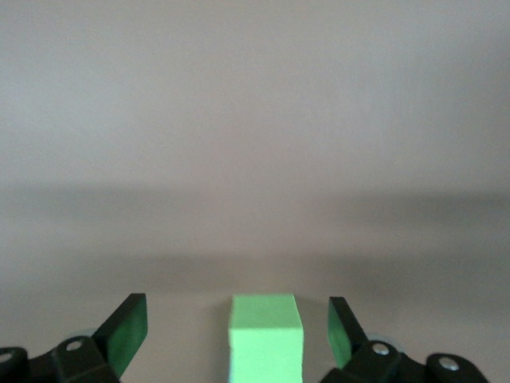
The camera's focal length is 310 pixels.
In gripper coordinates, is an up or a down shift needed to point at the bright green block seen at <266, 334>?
It's down in the gripper's frame.

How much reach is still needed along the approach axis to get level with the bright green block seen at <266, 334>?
Close to 0.080 metres.

